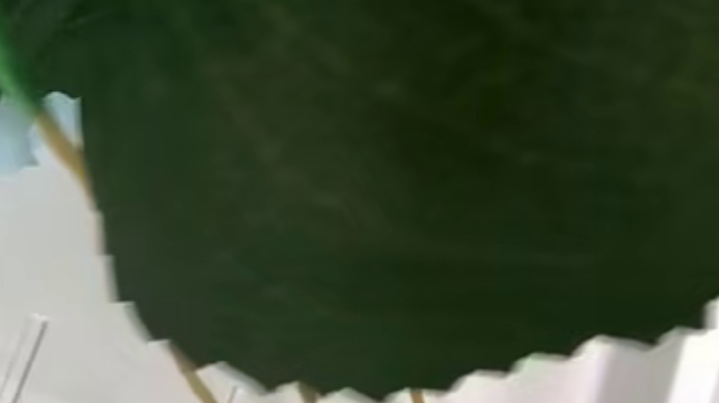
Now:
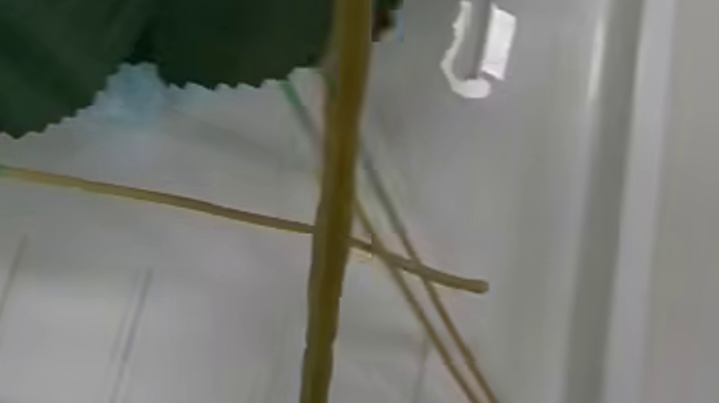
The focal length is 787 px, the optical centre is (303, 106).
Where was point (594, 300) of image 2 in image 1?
out of view
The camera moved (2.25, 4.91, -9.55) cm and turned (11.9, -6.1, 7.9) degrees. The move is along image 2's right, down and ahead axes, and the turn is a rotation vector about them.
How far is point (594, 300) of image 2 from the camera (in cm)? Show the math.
Same point in image 1: out of view, so can't triangulate
Depth ~ 28.3 cm
